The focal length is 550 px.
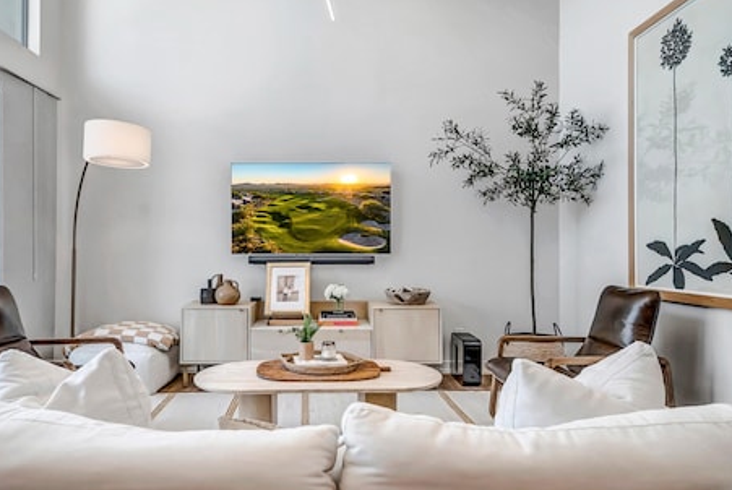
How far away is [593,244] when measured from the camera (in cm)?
429

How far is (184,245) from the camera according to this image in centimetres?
453

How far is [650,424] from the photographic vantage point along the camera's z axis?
98 cm

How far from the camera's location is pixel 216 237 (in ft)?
14.9

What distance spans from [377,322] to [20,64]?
324cm

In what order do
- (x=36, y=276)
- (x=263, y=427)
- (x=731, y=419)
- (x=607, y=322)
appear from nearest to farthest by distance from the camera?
(x=731, y=419) < (x=263, y=427) < (x=607, y=322) < (x=36, y=276)

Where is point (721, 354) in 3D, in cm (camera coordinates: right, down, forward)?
(179, 56, 295)

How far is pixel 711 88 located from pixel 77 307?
466cm

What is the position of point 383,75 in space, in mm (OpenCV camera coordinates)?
(138, -1426, 4683)

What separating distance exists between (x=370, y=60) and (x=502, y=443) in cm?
421

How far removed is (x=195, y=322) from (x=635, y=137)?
3307mm

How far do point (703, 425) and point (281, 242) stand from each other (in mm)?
3808

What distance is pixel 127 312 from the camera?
4.48m

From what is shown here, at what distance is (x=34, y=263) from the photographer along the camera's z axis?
394cm

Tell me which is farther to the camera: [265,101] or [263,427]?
[265,101]

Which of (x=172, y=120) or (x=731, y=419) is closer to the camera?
(x=731, y=419)

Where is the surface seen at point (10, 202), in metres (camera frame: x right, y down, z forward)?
(-2.49, -0.30, 3.67)

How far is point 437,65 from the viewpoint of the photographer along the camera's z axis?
4725 mm

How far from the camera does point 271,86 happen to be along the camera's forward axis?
459cm

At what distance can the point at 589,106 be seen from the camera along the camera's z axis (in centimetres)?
431

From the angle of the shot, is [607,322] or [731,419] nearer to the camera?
[731,419]

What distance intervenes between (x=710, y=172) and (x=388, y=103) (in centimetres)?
246

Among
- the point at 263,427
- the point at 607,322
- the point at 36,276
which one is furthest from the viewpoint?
the point at 36,276
